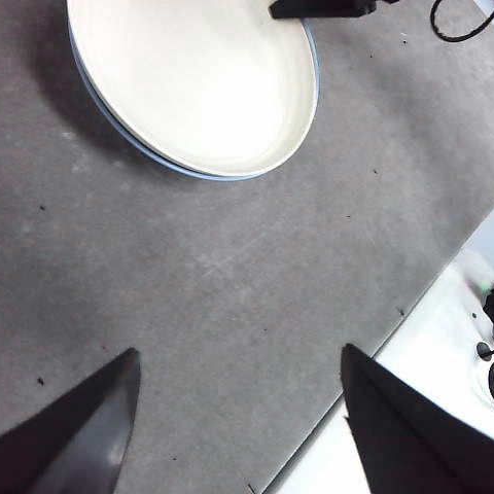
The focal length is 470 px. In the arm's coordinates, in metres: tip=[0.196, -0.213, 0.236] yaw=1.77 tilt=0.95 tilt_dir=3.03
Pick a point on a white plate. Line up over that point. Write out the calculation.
White plate: pixel (205, 83)
Where the gripper would land: (112, 457)
Gap right in the picture ≈ 0.030 m
Gap up in the picture ≈ 0.284 m
Picture right, in the arm's axes = (cos(yaw), sin(yaw)) = (cos(1.77), sin(1.77)) = (-0.198, 0.980)
Picture up, in the arm's axes = (-sin(yaw), cos(yaw)) = (-0.980, -0.198)
Move = gap right * picture right + gap up * picture up = 0.030 * (-0.198, 0.980) + 0.284 * (-0.980, -0.198) = (-0.284, -0.027) m
New position = tip + move = (0.196, -0.213) + (-0.284, -0.027) = (-0.088, -0.240) m
Distance to move = sqrt((-0.284)^2 + (-0.027)^2) = 0.285 m
Lined up before the move (within 0.02 m)? 0.285 >= 0.02, so no
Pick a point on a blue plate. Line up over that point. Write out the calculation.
Blue plate: pixel (138, 145)
Where the gripper would land: (112, 457)
Gap right in the picture ≈ -0.018 m (as if seen from straight overhead; perspective puts the point's pixel right of the landing spot)
Gap up in the picture ≈ 0.199 m
Picture right, in the arm's axes = (cos(yaw), sin(yaw)) = (cos(1.77), sin(1.77)) = (-0.198, 0.980)
Picture up, in the arm's axes = (-sin(yaw), cos(yaw)) = (-0.980, -0.198)
Move = gap right * picture right + gap up * picture up = -0.018 * (-0.198, 0.980) + 0.199 * (-0.980, -0.198) = (-0.191, -0.057) m
New position = tip + move = (0.196, -0.213) + (-0.191, -0.057) = (0.005, -0.270) m
Distance to move = sqrt((-0.191)^2 + (-0.057)^2) = 0.199 m
Lined up before the move (within 0.02 m)? 0.199 >= 0.02, so no
